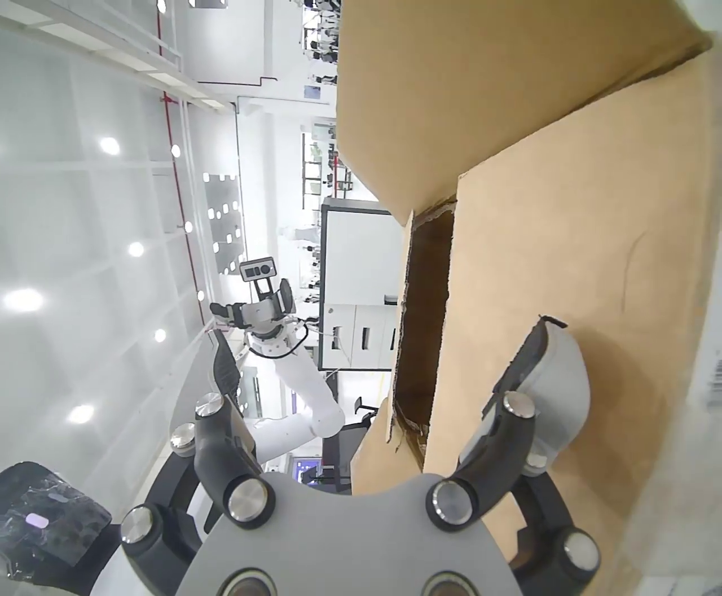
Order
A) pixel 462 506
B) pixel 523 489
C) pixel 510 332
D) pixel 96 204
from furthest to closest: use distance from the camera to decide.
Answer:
pixel 96 204 → pixel 510 332 → pixel 523 489 → pixel 462 506

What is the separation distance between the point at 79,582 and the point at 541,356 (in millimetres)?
695

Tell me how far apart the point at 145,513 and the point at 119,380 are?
5.115 meters

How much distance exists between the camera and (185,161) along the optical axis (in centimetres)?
482.4

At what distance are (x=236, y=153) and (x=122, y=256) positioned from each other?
8.694 feet

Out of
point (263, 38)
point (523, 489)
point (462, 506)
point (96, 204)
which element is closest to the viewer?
point (462, 506)

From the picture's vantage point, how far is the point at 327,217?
90.2 cm

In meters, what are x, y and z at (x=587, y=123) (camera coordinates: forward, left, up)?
(0.096, -0.086, 0.067)

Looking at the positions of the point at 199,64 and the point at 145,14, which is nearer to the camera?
the point at 145,14

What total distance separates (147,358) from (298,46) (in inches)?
221.22

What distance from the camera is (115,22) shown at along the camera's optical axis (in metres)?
3.041

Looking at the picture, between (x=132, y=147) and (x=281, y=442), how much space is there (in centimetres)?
516.7

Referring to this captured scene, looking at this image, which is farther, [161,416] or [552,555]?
[161,416]

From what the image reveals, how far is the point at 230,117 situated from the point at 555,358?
248.56 inches

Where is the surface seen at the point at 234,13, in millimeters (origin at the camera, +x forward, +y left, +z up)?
(4097, 1958, 4672)

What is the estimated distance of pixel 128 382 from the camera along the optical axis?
3.977 meters

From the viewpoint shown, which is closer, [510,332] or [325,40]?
[510,332]

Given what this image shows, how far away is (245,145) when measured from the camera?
4.971 metres

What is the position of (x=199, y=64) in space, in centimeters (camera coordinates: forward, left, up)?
(434.2, 260.2, 397.9)

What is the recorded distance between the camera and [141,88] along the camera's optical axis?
3933 mm

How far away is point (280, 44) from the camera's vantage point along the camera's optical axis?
4320 millimetres

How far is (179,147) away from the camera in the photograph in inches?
186.75

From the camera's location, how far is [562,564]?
6.3cm
